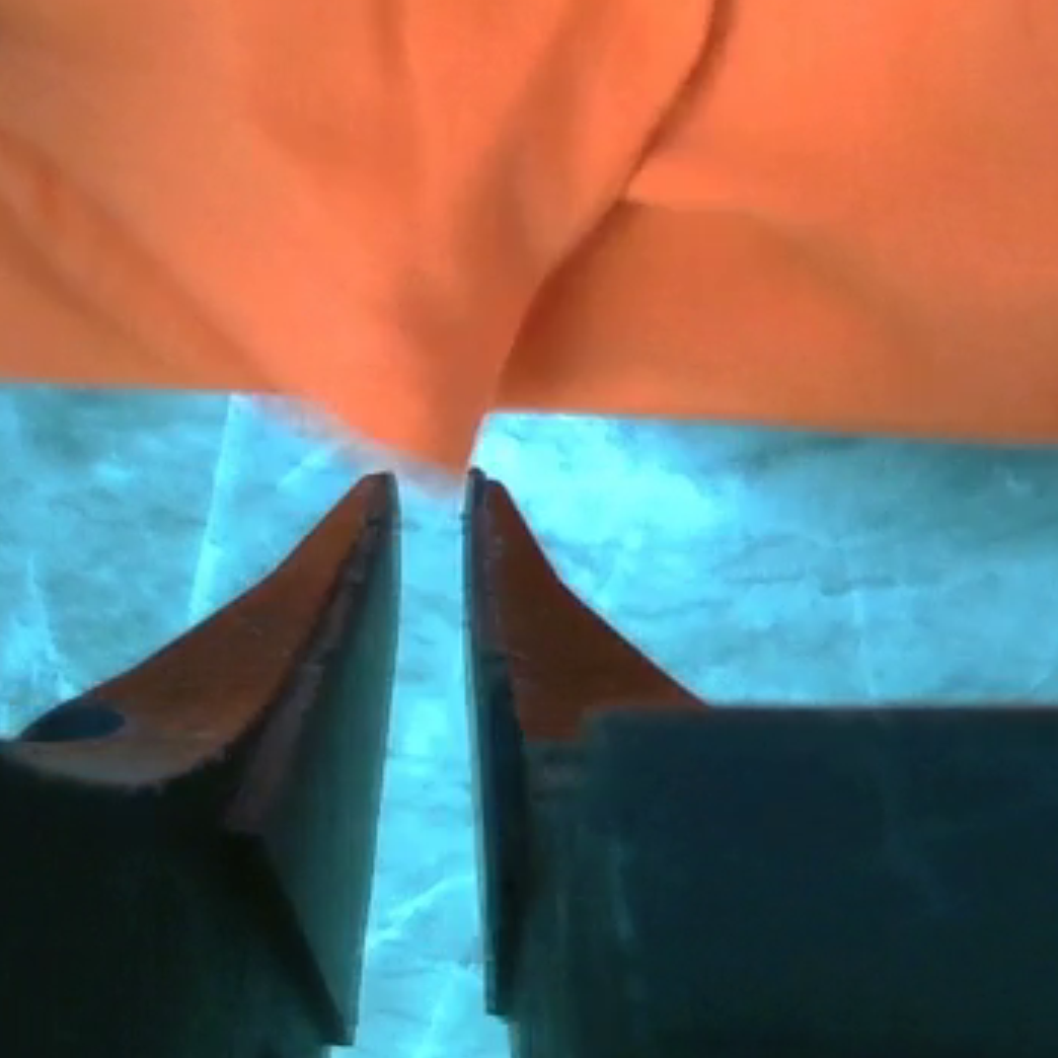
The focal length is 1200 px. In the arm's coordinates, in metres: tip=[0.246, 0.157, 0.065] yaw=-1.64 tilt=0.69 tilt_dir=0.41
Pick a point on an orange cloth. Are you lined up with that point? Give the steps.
Orange cloth: at (408, 31)
Spot straight below the gripper: (545, 399)
Error right in the picture: about -0.017 m
Error up in the picture: about 0.056 m
Picture right, in the arm's axes = (cos(yaw), sin(yaw)) = (cos(-1.64), sin(-1.64)) = (-0.069, -0.998)
Picture up, in the arm's axes = (-sin(yaw), cos(yaw)) = (0.998, -0.069)
Move = error right * picture right + error up * picture up = -0.017 * (-0.069, -0.998) + 0.056 * (0.998, -0.069) = (0.057, 0.013) m
Goal = tip + move = (0.246, 0.157) + (0.057, 0.013) = (0.303, 0.170) m
Length of the move = sqrt(0.057^2 + 0.013^2) = 0.058 m
Lined up (within 0.02 m)? 0.058 >= 0.02, so no
